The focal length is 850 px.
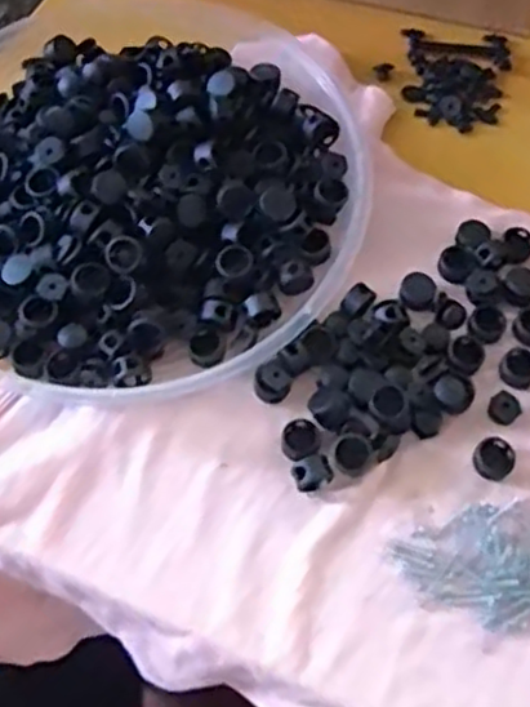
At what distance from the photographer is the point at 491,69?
47.7 cm

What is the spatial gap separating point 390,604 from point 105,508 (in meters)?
0.124

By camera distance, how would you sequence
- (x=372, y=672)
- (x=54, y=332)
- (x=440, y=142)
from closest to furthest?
(x=372, y=672) → (x=54, y=332) → (x=440, y=142)

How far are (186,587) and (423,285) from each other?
0.173 meters

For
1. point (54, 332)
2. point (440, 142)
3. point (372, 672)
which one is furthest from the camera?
point (440, 142)

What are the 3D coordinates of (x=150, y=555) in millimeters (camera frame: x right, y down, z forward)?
(-47, 81, 369)

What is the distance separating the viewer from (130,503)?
378mm

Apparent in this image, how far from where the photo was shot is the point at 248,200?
408mm

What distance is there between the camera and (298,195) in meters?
0.410

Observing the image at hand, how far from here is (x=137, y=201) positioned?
0.394 metres

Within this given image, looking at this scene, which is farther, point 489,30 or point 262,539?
point 489,30

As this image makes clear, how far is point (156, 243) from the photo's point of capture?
0.394 metres

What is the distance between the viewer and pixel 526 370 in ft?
1.298

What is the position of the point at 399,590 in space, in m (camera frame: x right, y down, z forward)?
(0.055, 0.094, 0.366)

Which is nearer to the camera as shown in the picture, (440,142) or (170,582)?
(170,582)

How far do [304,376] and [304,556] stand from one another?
7.7 centimetres

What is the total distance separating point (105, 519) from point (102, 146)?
0.174 m

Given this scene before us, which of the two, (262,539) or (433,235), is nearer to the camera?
(262,539)

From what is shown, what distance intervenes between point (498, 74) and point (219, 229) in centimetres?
20.1

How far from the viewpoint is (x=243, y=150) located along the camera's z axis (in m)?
0.413

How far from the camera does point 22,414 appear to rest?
0.390 metres

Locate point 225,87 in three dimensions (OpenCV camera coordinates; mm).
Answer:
(-21, -139, 427)

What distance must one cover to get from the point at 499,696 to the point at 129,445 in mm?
179
